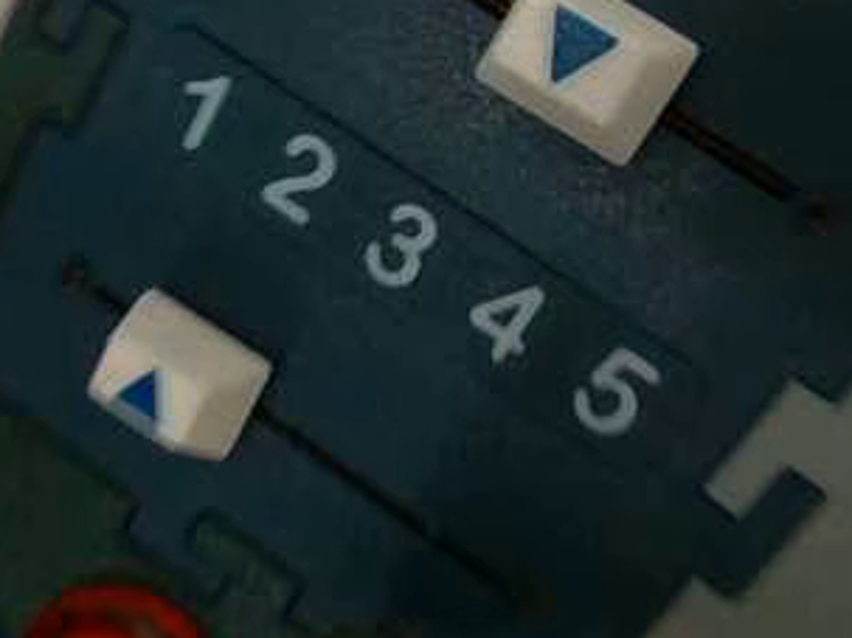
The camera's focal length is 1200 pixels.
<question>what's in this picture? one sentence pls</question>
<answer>A close-up of a dark blue panel with the numbers 1 to 5 and two white slider knobs on slots.</answer>
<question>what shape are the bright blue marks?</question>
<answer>Triangles</answer>
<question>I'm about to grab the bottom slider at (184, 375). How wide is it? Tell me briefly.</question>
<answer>2.1 cm</answer>
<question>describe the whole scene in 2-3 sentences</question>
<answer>A dark blue panel sits at an angle, with light grey numbers 1 to 5 running diagonally across it. Two white sliders with blue triangles sit on dark slots on either side of the numbers. Part of a rounded red object shows at the bottom left, and there are notched, stepped edges around the panel.</answer>
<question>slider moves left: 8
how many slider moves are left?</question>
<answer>There are 8 slider moves left.</answer>
